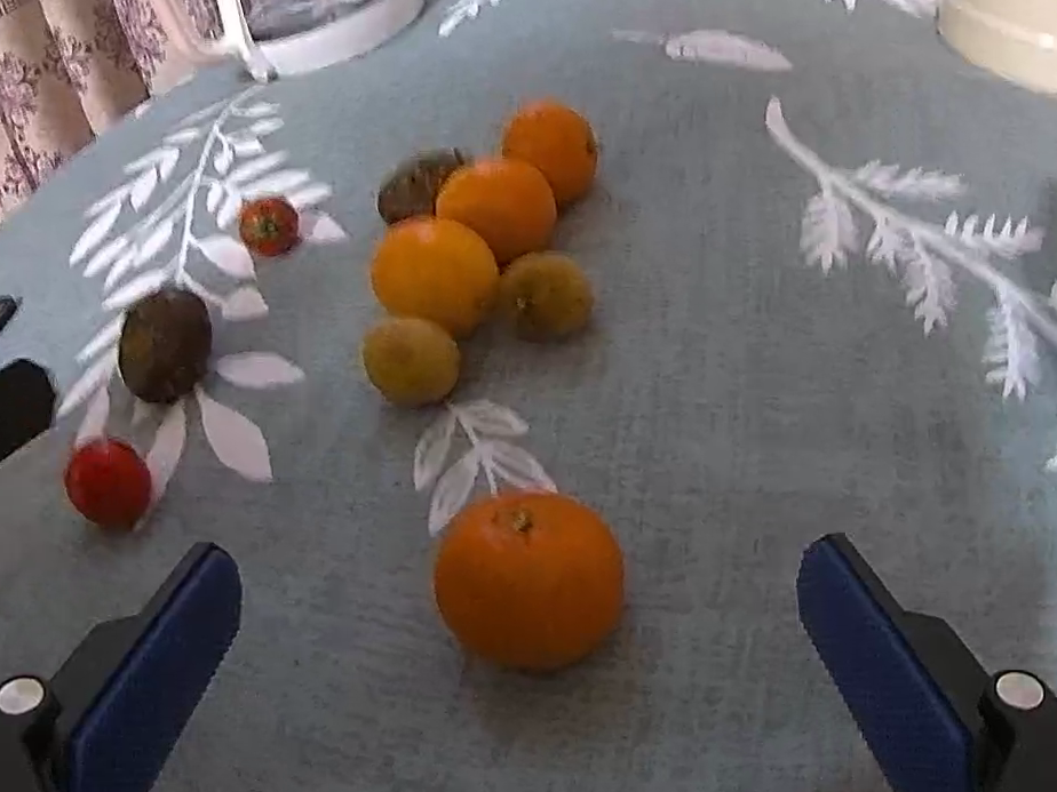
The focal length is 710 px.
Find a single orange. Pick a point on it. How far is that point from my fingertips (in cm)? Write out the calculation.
Where the fingertips would meet: at (524, 538), depth ≈ 12.9 cm
Single orange: at (531, 578), depth ≈ 13.0 cm
Forward = object depth - fingertip depth = 13.0 - 12.9 = 0.1 cm
Right of the fingertips ≈ 0.1 cm
Down from the fingertips ≈ 0.9 cm
Distance = √(forward² + right² + down²) = √(0.1² + 0.1² + 0.9²) = 0.9 cm
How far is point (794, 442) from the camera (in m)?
0.170
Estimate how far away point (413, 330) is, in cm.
19.9
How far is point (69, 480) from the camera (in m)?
0.187
